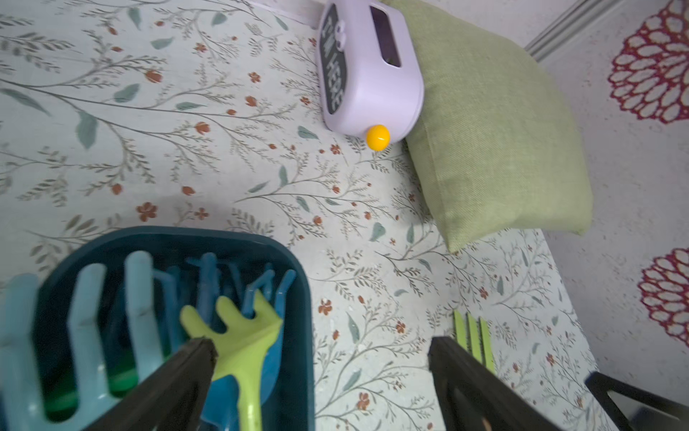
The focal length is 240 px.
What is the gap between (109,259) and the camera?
163 mm

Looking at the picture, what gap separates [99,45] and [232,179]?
18.7 centimetres

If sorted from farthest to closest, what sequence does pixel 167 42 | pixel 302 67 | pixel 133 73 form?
pixel 302 67 > pixel 167 42 > pixel 133 73

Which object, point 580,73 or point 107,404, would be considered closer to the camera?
point 107,404

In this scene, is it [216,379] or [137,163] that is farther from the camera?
[137,163]

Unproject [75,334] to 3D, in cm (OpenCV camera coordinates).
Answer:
(-13.0, 5.8, 12.4)

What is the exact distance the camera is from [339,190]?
0.318 meters

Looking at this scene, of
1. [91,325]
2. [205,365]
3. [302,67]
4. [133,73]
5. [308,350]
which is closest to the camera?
[205,365]

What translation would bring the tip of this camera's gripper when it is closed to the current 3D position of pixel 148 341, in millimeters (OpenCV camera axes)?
(-103, 18, 43)

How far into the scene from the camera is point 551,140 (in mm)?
344

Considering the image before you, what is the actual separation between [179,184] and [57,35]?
0.183 m

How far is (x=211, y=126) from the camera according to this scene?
0.900ft

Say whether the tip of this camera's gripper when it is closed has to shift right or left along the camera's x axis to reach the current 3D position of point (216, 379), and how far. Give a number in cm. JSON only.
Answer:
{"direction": "left", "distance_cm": 6.6}

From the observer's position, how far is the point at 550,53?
22.28 inches

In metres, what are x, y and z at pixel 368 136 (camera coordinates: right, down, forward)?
(0.052, -0.095, 0.312)

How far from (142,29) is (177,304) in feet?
1.007

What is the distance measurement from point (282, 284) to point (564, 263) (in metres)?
0.662

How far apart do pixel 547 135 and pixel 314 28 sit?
0.397 metres

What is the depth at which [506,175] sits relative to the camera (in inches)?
11.69

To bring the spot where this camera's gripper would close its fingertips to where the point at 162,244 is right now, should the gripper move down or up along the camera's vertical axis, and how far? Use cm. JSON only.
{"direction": "up", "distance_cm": 3.0}

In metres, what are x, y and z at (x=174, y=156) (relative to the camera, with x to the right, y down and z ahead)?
(-0.156, -0.055, 0.246)

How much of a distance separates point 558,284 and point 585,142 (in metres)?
0.307

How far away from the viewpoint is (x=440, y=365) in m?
0.087

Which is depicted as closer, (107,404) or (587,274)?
(107,404)

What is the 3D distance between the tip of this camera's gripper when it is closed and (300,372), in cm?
11.0

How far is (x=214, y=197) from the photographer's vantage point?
0.249m

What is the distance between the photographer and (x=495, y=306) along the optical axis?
369mm
